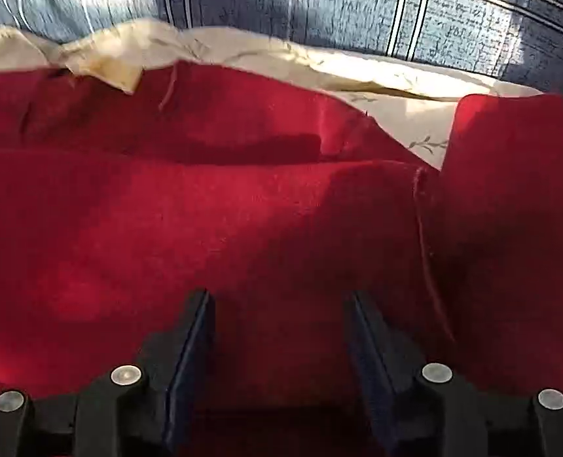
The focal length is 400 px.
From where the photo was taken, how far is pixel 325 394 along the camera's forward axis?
4.52 inches

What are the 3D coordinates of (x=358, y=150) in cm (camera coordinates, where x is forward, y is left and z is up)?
(18.9, -3.7, 3.7)

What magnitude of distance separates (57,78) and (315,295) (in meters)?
0.218

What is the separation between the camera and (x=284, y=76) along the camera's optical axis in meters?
0.239

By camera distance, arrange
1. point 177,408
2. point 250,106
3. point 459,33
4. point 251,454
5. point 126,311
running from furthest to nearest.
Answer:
1. point 459,33
2. point 250,106
3. point 126,311
4. point 251,454
5. point 177,408

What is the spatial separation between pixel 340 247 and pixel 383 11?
186mm

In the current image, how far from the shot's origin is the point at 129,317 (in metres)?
0.125

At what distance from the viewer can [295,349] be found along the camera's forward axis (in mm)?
121

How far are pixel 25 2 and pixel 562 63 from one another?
1.391 feet

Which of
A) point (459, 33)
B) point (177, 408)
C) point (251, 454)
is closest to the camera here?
point (177, 408)

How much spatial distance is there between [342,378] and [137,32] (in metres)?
0.259

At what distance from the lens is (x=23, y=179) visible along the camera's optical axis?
146mm

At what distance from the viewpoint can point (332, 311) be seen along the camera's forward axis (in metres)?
0.127

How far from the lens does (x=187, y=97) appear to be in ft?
0.686

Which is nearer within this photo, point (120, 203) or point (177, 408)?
point (177, 408)

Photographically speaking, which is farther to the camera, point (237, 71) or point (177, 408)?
point (237, 71)

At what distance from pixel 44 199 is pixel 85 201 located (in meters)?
0.020

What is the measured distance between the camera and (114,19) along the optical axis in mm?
254

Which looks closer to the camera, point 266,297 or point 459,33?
point 266,297

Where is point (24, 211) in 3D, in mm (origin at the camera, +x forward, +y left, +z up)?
(140, 103, 5)

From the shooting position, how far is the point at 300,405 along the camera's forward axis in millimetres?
114

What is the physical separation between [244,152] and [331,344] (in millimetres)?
102

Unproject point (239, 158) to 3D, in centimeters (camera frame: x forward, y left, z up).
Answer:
(18.5, 2.0, 3.2)
